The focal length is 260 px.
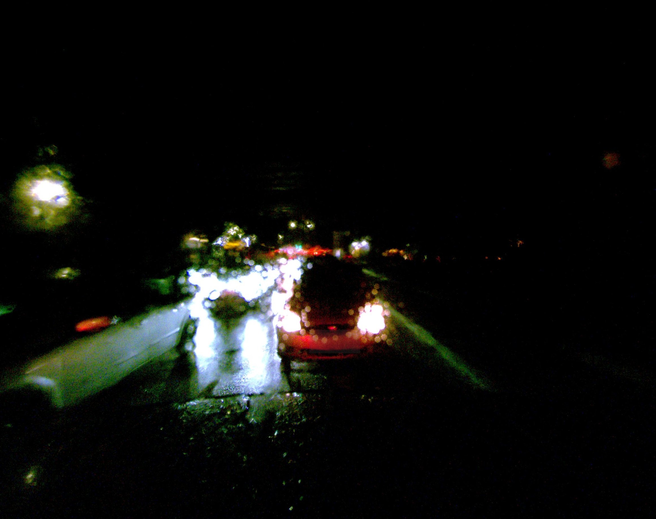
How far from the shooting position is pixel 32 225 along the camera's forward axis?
34.6ft

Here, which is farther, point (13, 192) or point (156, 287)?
point (13, 192)

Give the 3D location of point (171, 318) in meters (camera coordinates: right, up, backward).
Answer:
(-2.32, -0.87, -3.89)

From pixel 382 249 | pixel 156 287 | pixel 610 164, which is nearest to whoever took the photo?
pixel 610 164

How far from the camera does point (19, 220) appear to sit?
33.2 ft

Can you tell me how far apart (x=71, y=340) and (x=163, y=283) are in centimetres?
183

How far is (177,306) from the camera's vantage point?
4.25m

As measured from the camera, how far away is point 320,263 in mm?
10270

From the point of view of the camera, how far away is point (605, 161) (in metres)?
2.82

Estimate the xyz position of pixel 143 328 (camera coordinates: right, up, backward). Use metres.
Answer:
(-2.34, -0.87, -3.32)

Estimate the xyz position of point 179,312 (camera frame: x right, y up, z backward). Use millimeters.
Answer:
(-2348, -837, -4130)

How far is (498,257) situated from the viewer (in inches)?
1737

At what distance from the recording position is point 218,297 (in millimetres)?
8129

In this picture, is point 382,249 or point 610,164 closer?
point 610,164

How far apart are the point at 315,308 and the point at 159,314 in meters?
2.23

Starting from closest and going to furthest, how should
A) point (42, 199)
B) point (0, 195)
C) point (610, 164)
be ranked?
point (610, 164)
point (0, 195)
point (42, 199)

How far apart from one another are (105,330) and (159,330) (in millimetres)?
1005

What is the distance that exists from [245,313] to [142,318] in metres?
4.77

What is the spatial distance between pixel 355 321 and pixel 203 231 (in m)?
25.0

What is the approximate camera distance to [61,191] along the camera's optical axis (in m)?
13.5

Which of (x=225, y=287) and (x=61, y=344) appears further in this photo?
(x=225, y=287)

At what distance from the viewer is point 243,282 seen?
8331mm

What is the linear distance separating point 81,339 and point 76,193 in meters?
15.8
